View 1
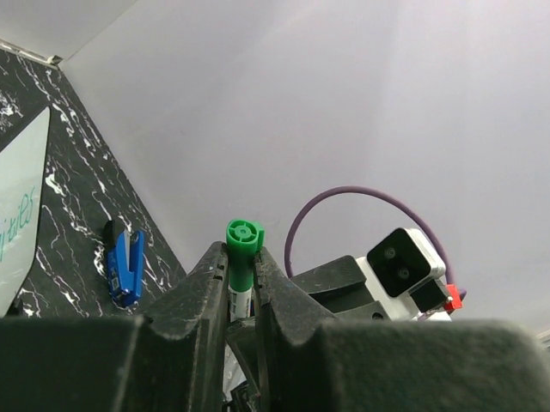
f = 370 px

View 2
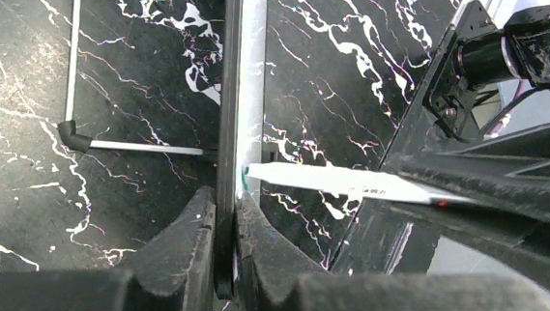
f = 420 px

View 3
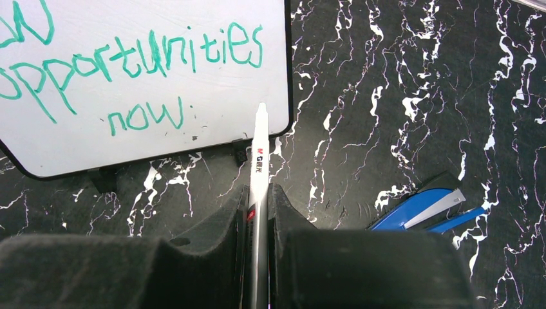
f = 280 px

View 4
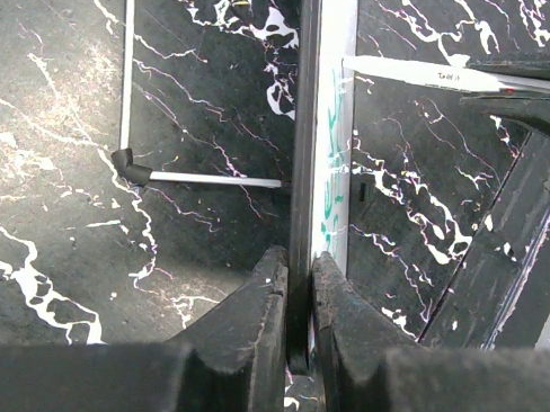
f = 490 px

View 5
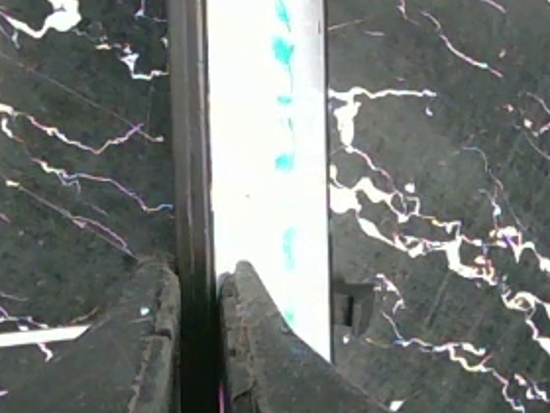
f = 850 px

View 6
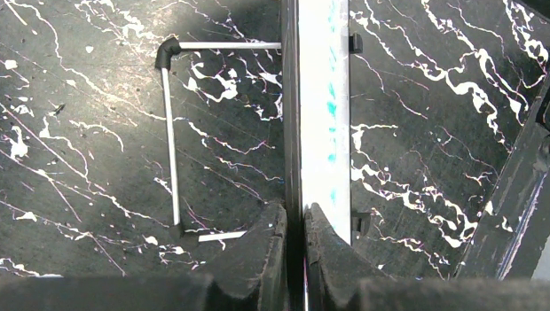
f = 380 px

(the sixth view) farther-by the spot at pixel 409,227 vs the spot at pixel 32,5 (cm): 11.9
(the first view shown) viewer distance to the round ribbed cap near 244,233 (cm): 13.3
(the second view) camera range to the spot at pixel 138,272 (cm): 7.3
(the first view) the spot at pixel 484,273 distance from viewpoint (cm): 72.8
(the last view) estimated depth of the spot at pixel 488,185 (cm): 42.3
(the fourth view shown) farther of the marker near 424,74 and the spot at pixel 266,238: spot at pixel 266,238
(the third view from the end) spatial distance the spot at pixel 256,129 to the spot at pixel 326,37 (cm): 19.5
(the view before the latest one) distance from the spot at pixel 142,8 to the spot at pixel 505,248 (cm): 20.8
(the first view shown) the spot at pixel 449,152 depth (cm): 71.7
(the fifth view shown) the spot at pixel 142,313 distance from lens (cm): 10.9
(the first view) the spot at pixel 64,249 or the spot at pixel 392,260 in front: spot at pixel 392,260
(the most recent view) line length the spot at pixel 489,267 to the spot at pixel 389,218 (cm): 16.4
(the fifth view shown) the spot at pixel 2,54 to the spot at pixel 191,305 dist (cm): 20.0
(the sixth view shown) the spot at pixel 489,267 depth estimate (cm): 43.0
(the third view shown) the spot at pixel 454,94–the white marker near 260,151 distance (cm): 39.9
